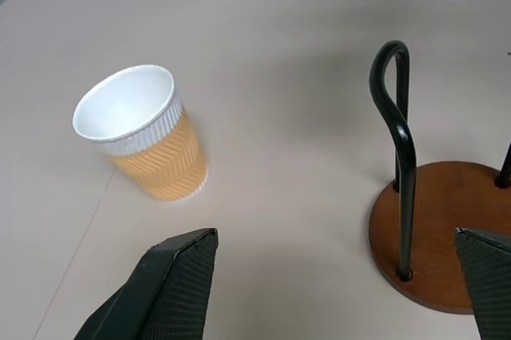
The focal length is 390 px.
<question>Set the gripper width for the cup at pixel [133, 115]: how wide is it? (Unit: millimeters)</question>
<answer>About 62 mm.</answer>
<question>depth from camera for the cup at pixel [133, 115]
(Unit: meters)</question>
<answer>About 0.302 m.</answer>
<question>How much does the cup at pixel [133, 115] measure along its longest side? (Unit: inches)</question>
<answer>About 4.0 in.</answer>
